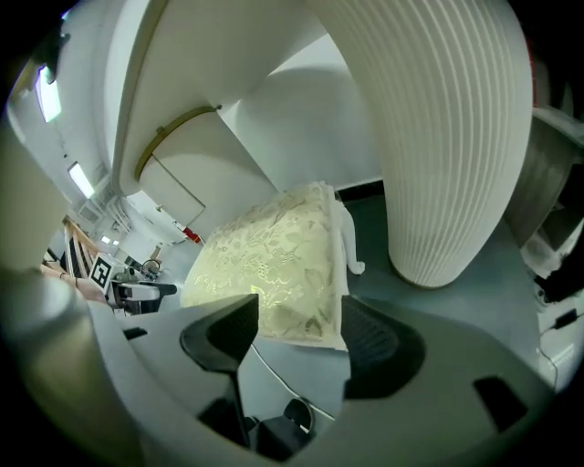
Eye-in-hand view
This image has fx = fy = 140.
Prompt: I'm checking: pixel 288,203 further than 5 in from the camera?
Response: yep

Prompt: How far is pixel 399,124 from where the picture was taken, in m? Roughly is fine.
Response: 0.10 m

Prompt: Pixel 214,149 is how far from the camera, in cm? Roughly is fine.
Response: 44 cm

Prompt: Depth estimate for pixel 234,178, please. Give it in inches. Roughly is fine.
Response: 21 in

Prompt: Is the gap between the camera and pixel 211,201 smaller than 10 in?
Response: nope

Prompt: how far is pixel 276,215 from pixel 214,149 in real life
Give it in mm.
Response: 439 mm

